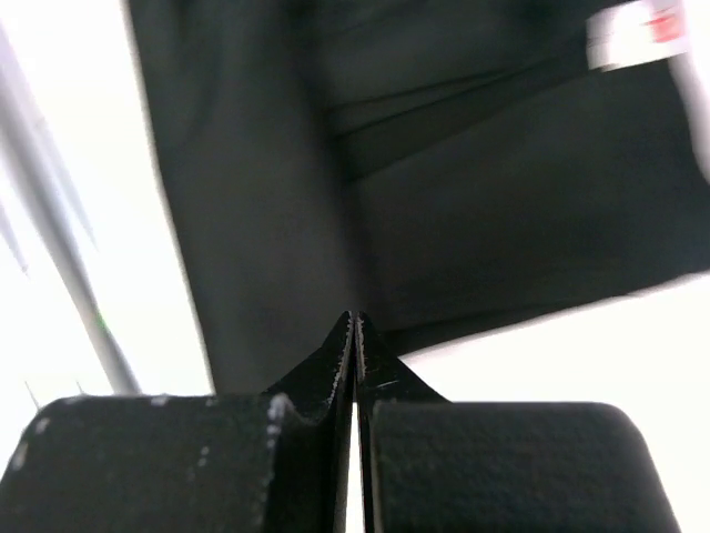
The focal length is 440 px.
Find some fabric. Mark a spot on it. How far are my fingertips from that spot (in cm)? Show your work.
Where the fingertips would meet: pixel (356, 319), depth ≈ 14.9 cm
Fabric: pixel (425, 166), depth ≈ 22.3 cm
Ahead = object depth - fingertip depth = 22.3 - 14.9 = 7.4 cm
Right of the fingertips ≈ 3.5 cm
Down from the fingertips ≈ -7.0 cm
Straight-line distance = √(ahead² + right² + down²) = √(7.4² + 3.5² + (-7.0)²) = 10.8 cm
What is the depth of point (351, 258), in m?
0.229
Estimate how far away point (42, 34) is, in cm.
23.5
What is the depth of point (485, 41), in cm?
21.5
